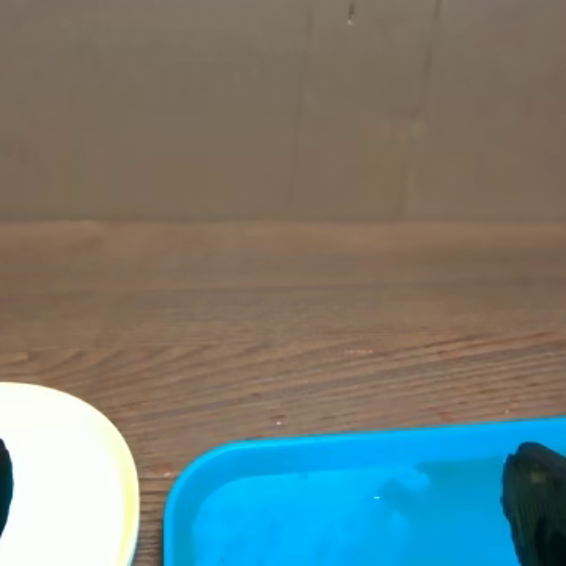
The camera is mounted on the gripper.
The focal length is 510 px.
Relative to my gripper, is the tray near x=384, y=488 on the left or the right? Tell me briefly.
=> The tray near x=384, y=488? right.
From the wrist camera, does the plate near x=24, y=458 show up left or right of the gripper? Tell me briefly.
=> Left!
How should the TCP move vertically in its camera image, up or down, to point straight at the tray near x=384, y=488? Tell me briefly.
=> Go down to aim at the tray near x=384, y=488.
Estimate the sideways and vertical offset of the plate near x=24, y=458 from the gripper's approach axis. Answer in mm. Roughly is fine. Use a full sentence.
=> It's 129 mm to the left and 137 mm down in the gripper's frame.
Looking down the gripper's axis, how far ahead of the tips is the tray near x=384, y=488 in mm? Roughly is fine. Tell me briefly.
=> Close to 141 mm.
